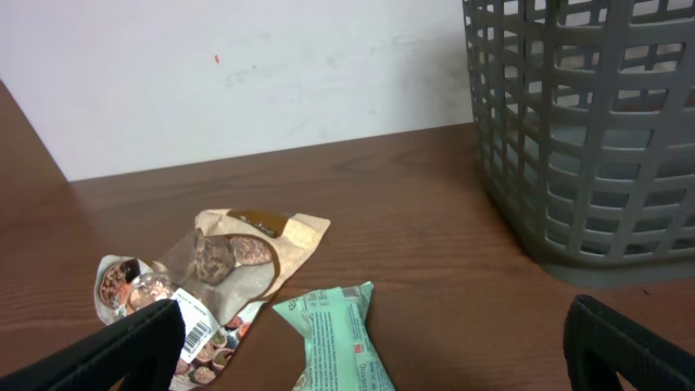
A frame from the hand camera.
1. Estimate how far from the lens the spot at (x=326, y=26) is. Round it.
about 21 inches
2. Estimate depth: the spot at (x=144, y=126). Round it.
about 24 inches
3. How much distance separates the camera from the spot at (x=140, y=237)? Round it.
about 18 inches
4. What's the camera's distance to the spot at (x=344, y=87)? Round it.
about 23 inches
